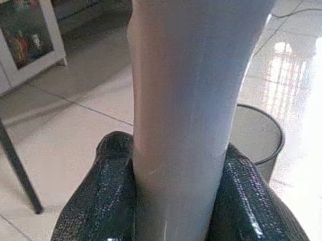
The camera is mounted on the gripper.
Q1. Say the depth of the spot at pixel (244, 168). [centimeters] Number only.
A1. 7.0

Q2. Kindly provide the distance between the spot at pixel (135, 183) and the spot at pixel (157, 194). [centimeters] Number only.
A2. 0.6

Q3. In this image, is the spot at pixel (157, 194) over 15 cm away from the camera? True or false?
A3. false

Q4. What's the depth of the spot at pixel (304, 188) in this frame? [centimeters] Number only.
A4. 86.0

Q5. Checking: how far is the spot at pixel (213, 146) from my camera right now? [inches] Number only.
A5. 2.5

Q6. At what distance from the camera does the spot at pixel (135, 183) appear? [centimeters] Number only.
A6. 7.0

